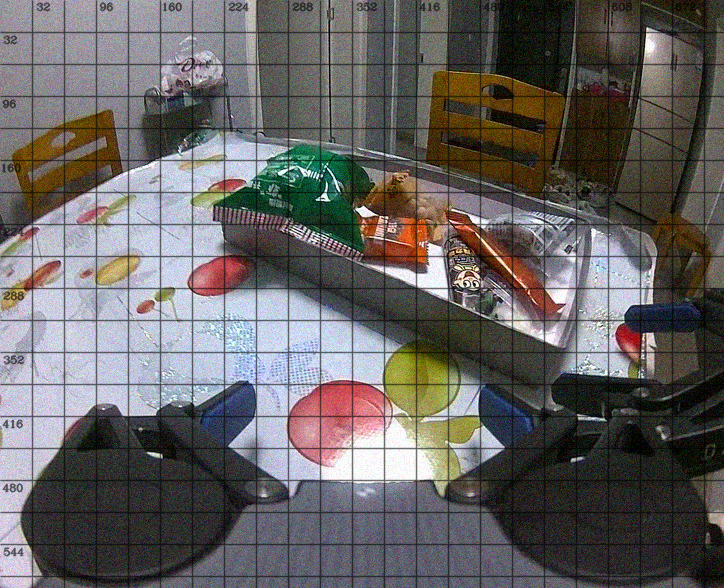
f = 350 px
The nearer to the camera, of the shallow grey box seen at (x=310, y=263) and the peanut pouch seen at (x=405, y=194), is the shallow grey box.
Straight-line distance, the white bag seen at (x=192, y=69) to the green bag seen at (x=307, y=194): 126.2 centimeters.
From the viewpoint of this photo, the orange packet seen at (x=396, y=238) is 27.7 centimeters away.
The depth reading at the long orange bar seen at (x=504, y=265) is 24.2 centimeters.
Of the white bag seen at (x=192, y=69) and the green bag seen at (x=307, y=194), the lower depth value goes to the green bag.
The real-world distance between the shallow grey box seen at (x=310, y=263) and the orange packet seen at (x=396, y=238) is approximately 7.3 centimeters.
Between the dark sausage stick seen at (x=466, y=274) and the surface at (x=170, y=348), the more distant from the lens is the dark sausage stick seen at (x=466, y=274).
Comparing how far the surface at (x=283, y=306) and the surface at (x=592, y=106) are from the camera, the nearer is the surface at (x=283, y=306).
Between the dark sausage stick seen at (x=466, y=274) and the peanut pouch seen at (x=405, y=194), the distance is 10.5 centimeters.
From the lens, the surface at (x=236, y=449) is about 15.9 centimeters away.
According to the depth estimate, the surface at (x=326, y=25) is 190.1 centimeters from the camera.
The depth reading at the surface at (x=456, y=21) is 252.8 centimeters.
